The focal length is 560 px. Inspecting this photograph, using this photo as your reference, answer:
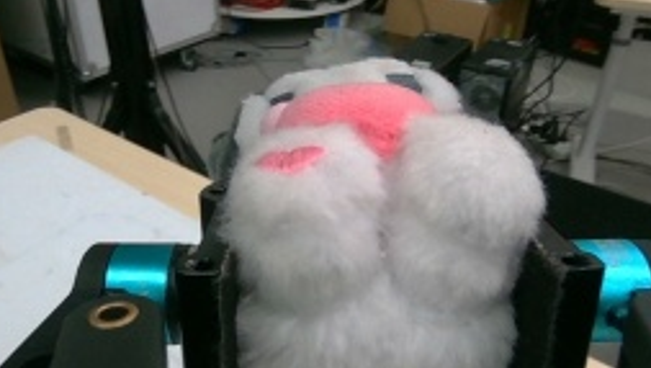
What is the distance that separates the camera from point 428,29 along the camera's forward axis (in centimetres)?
248.7

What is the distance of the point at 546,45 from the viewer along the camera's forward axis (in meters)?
2.63

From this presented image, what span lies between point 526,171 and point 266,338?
46mm

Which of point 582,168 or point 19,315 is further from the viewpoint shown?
point 582,168

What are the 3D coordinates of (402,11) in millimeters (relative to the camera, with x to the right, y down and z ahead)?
(347, -781, 2570)

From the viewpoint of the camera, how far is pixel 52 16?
120.5 cm

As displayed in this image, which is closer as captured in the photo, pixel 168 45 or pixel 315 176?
pixel 315 176

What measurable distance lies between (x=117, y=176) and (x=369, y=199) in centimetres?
53.2

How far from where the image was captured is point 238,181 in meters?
0.09

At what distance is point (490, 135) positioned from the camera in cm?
8.8

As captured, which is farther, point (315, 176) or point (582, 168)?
point (582, 168)

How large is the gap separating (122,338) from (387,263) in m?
0.04

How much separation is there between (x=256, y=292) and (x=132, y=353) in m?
0.03

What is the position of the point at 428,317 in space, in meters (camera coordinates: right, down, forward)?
(0.015, 0.020, 0.082)

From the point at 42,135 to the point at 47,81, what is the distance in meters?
1.80

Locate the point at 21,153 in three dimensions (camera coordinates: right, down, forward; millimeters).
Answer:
(-315, -32, 567)

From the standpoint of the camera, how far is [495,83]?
1.60 metres

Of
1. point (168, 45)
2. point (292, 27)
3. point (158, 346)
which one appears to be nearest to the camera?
point (158, 346)

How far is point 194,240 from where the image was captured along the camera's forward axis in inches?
17.81

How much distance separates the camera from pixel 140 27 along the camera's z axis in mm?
1360

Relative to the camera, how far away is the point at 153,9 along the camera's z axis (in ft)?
7.48

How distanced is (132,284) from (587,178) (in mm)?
1800

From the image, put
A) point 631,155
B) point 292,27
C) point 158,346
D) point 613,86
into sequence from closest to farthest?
point 158,346 < point 613,86 < point 631,155 < point 292,27
